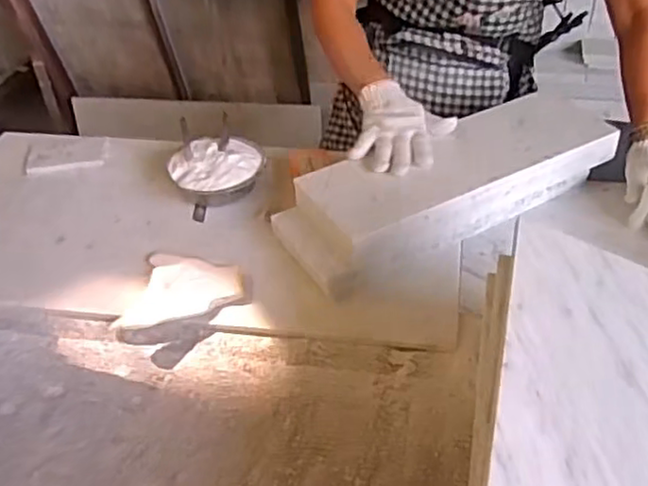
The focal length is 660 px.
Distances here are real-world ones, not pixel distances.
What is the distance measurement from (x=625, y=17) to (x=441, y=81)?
0.995ft

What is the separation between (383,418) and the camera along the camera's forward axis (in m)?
0.721

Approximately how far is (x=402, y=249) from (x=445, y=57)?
456 mm

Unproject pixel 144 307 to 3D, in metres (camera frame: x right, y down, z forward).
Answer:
(-0.229, 0.083, 0.854)

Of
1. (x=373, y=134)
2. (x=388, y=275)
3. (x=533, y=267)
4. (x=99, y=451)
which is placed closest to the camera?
(x=533, y=267)

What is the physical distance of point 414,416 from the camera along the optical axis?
2.361ft

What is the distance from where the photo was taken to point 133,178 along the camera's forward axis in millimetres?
1064

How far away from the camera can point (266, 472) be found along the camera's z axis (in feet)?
2.230

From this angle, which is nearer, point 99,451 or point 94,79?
point 99,451

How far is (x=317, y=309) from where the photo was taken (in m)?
0.830

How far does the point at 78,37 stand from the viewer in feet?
6.971

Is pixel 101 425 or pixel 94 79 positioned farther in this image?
pixel 94 79

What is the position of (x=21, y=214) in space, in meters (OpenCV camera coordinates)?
(-0.441, -0.041, 0.989)

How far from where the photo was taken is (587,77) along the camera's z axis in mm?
1834

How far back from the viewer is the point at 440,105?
1187mm

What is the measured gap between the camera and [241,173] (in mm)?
980

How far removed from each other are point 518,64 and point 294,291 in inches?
24.17

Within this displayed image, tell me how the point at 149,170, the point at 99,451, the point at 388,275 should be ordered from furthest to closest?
the point at 149,170 → the point at 388,275 → the point at 99,451

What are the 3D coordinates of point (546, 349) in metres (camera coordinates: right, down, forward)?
(0.178, 0.085, 0.521)

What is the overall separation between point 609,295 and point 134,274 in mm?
594

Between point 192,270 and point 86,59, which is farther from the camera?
point 86,59

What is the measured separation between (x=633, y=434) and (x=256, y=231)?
0.580 m

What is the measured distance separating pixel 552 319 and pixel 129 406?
472mm
